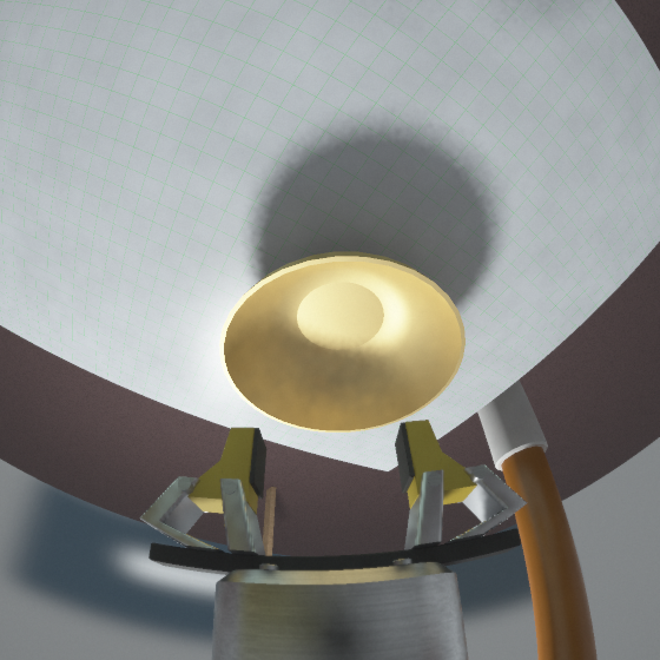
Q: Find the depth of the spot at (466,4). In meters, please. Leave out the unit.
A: 0.12
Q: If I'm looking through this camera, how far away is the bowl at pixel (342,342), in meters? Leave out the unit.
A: 0.29
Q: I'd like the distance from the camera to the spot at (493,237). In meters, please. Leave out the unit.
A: 0.23
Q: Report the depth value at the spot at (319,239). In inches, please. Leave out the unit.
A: 9
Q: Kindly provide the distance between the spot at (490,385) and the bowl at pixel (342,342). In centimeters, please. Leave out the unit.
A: 18
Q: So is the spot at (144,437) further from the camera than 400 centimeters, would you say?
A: no
